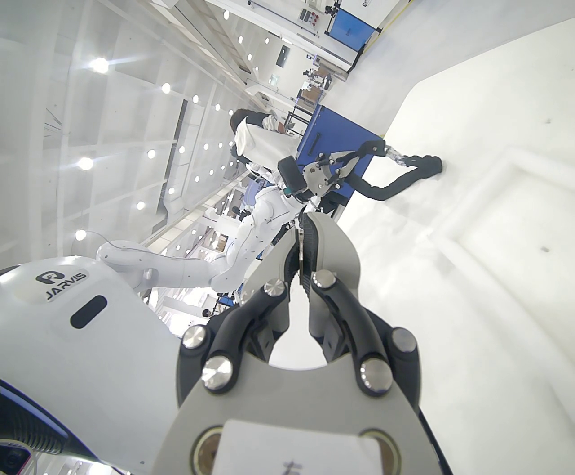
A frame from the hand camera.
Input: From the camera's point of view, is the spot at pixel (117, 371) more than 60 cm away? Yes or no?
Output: no
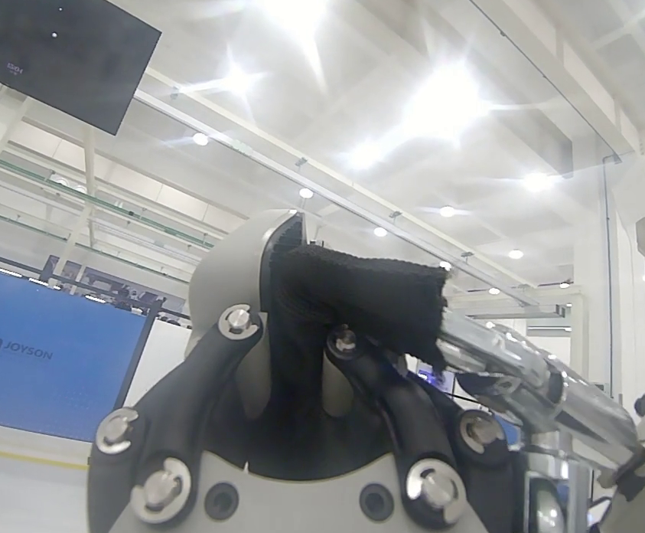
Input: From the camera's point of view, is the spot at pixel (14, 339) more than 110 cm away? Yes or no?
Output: yes
